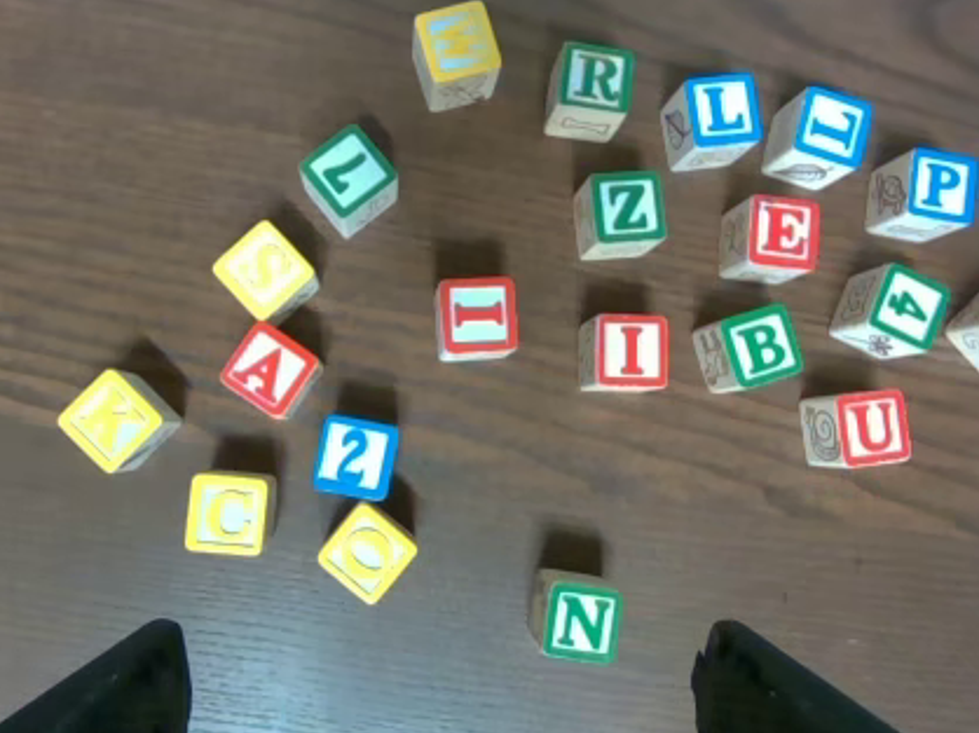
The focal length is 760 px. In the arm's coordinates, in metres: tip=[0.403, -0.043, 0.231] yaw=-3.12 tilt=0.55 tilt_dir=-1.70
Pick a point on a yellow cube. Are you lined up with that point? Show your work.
Yellow cube: pixel (366, 556)
Spot straight below the gripper: (386, 525)
Gap right in the image ≈ -0.008 m
Gap up in the image ≈ -0.012 m
Image right, in the arm's axes = (cos(yaw), sin(yaw)) = (cos(-3.12), sin(-3.12)) = (-1.000, -0.022)
Image up, in the arm's axes = (-sin(yaw), cos(yaw)) = (0.022, -1.000)
Move = gap right × image right + gap up × image up = -0.008 × (-1.000, -0.022) + (-0.012) × (0.022, -1.000) = (0.008, 0.012) m
Goal = tip + move = (0.403, -0.043) + (0.008, 0.012) = (0.411, -0.031) m
Length of the move = √(0.008² + 0.012²) = 0.014 m
Lined up (within 0.02 m)? 0.014 < 0.02, so yes
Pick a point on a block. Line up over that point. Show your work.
Block: pixel (115, 420)
Spot straight below the gripper: (386, 525)
Gap right in the image ≈ -0.106 m
Gap up in the image ≈ 0.040 m
Image right, in the arm's axes = (cos(yaw), sin(yaw)) = (cos(-3.12), sin(-3.12)) = (-1.000, -0.022)
Image up, in the arm's axes = (-sin(yaw), cos(yaw)) = (0.022, -1.000)
Move = gap right × image right + gap up × image up = -0.106 × (-1.000, -0.022) + 0.040 × (0.022, -1.000) = (0.107, -0.038) m
Goal = tip + move = (0.403, -0.043) + (0.107, -0.038) = (0.510, -0.081) m
Length of the move = √(0.107² + (-0.038)²) = 0.114 m
Lined up already (within 0.02 m)? 0.114 ≥ 0.02, so no
